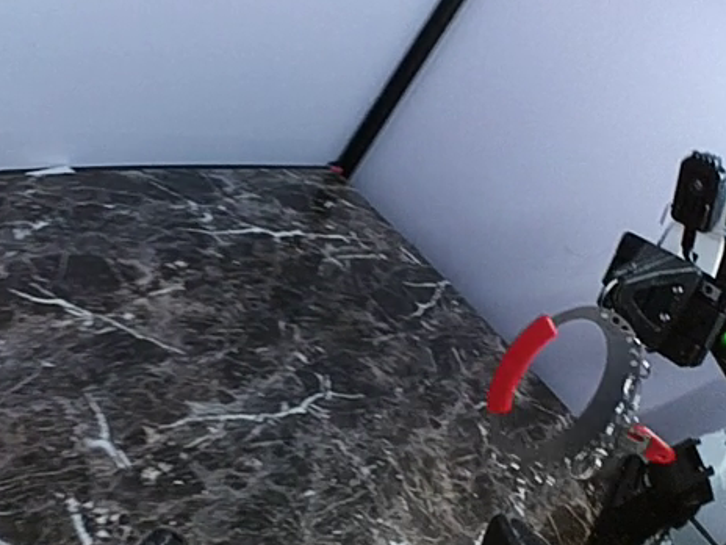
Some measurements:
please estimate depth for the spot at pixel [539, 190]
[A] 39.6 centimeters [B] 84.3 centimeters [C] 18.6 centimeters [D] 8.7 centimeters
B
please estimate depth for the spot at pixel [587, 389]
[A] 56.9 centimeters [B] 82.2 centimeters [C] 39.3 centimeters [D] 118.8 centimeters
B
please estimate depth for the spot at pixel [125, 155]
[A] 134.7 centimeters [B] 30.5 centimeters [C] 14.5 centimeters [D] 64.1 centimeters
D
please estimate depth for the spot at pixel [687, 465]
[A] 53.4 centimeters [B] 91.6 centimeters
A
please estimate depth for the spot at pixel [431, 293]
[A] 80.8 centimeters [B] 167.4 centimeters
A
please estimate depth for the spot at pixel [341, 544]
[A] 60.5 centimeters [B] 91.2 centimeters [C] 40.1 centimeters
C
